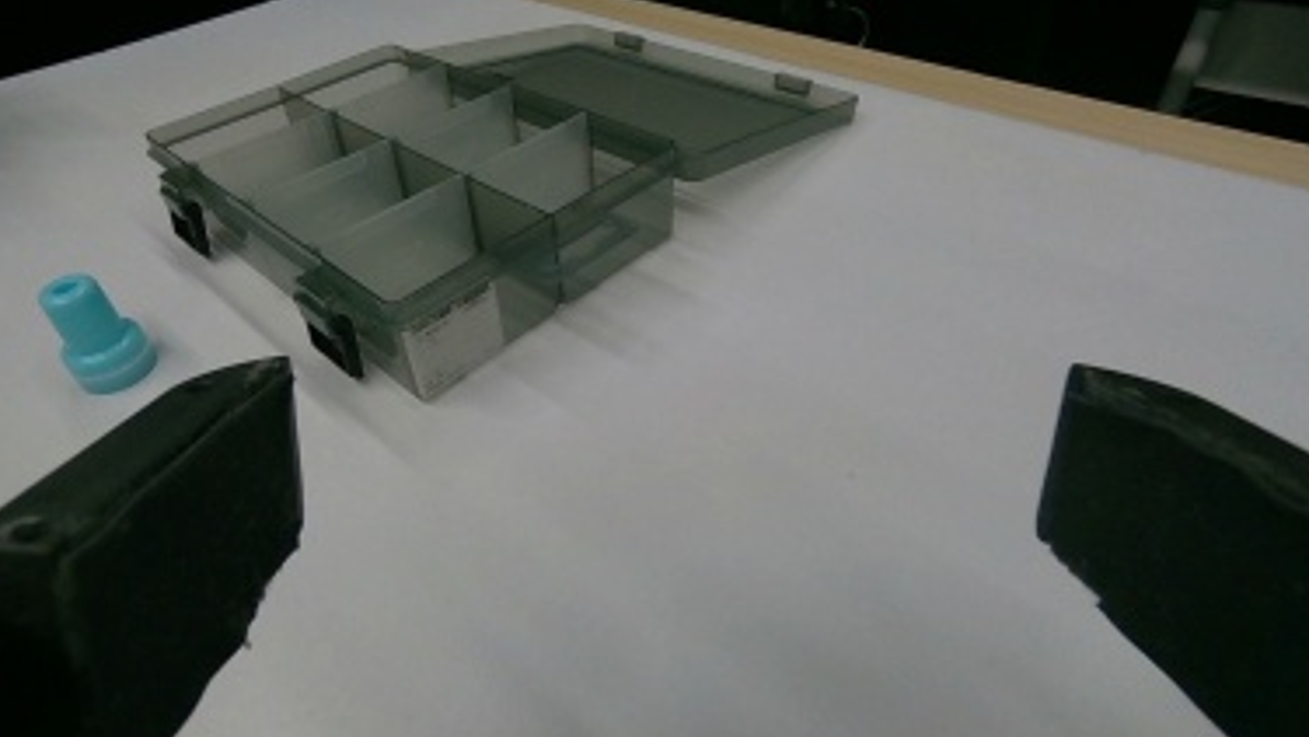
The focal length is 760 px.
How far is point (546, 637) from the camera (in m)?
0.182
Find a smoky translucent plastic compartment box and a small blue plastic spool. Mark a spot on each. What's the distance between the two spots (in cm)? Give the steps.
Smoky translucent plastic compartment box: at (438, 186), depth: about 27.3 cm
Small blue plastic spool: at (106, 351), depth: about 25.8 cm
Offset across the image: about 12.5 cm
Depth offset = 27.3 - 25.8 = 1.5 cm
Total distance = sqrt(offset across the image^2 + depth offset^2) = sqrt(12.5^2 + 1.5^2) = 12.6 cm
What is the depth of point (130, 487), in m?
0.061
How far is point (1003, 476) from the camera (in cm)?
20.5
